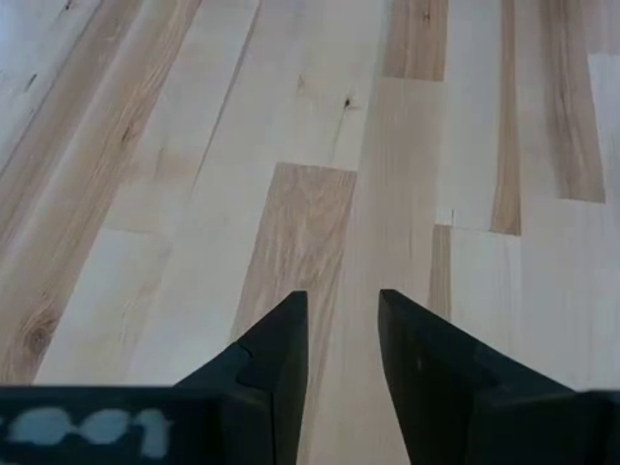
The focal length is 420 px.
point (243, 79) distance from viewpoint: 10.6 inches
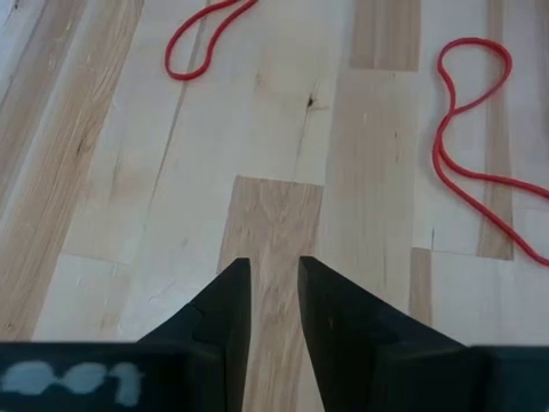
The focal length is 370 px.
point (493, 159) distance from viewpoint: 7.5 inches
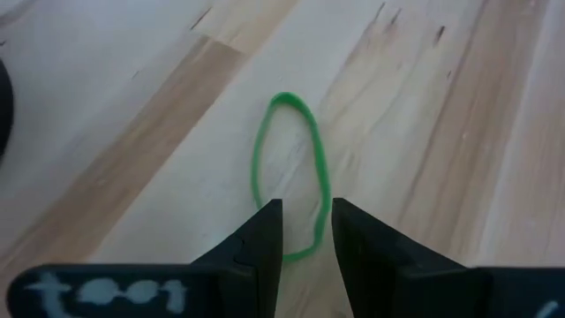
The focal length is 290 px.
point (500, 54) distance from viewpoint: 6.2 inches
